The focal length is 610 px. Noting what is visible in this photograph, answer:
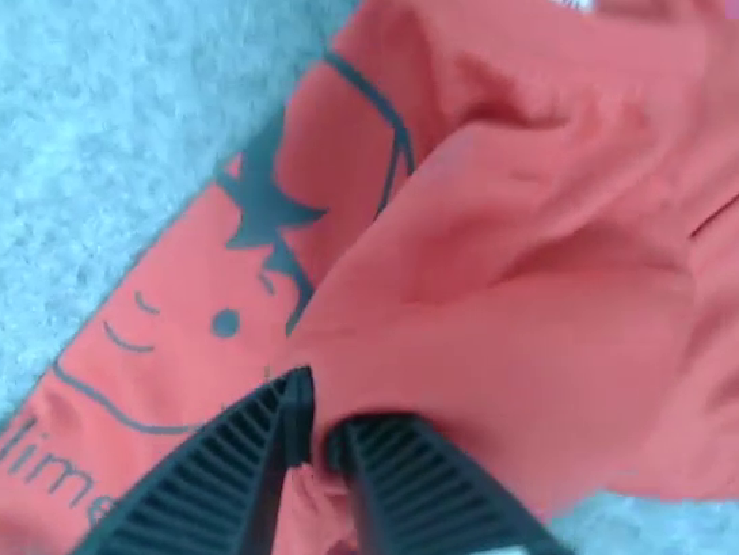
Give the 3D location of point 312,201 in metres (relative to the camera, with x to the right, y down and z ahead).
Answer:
(-0.017, -0.023, 0.187)

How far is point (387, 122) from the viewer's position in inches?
6.81

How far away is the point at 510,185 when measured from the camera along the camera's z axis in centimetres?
15.8

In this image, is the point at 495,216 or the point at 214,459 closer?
the point at 214,459

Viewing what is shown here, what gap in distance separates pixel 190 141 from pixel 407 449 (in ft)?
0.45

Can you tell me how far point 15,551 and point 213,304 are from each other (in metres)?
0.10

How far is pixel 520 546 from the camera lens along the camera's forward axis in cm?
8.2

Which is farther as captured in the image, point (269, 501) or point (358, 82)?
point (358, 82)

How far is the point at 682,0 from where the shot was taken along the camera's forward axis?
169mm

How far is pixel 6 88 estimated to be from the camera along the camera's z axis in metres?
0.20

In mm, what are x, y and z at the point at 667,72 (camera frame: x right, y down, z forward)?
(79, -54, 166)

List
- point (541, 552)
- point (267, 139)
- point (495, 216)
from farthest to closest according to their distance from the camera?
point (267, 139), point (495, 216), point (541, 552)

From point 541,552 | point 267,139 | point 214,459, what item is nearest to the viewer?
point 541,552

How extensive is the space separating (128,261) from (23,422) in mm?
66

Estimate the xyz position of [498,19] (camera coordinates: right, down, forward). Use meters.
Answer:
(0.034, -0.069, 0.165)

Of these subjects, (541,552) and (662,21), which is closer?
(541,552)

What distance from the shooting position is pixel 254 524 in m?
0.09

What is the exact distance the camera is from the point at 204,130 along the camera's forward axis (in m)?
0.20

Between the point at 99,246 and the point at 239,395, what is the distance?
0.07 meters

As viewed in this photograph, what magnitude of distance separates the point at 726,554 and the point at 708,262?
3.99 inches

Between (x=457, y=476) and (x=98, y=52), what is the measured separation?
0.18 meters

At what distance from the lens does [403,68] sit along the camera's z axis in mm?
170

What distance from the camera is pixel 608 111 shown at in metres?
0.16
